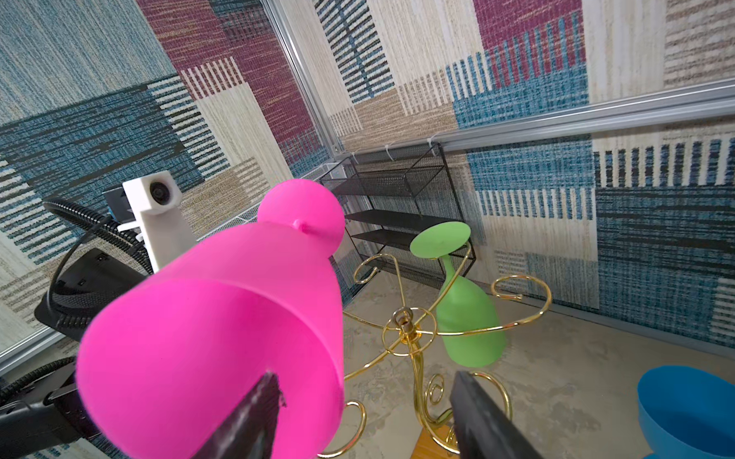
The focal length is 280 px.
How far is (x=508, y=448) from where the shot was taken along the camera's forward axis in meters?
0.06

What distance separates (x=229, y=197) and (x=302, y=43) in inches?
16.95

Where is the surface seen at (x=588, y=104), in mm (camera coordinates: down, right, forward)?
(-172, 325, 414)

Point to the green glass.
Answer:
[467, 322]

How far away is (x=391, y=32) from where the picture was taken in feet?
1.82

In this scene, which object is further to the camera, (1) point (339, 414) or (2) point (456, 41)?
(2) point (456, 41)

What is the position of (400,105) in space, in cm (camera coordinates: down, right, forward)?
(-26.5, 7.4, 64.0)

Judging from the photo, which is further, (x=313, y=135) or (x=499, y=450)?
(x=313, y=135)

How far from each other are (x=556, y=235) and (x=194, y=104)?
0.83m

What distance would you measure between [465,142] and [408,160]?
15.1 cm

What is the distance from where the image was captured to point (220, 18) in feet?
2.21

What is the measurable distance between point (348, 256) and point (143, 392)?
2.850 feet

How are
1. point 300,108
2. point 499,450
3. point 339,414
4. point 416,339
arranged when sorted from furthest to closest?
point 300,108
point 416,339
point 339,414
point 499,450

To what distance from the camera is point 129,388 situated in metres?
0.10

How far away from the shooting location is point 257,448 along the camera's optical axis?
2.74 inches

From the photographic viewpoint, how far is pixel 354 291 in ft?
3.29

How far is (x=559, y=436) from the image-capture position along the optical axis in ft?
1.38

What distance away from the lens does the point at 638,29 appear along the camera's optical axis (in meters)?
0.34
